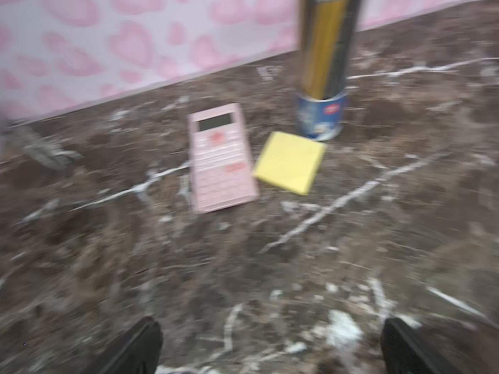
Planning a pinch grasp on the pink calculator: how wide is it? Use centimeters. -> 8.4 centimetres.
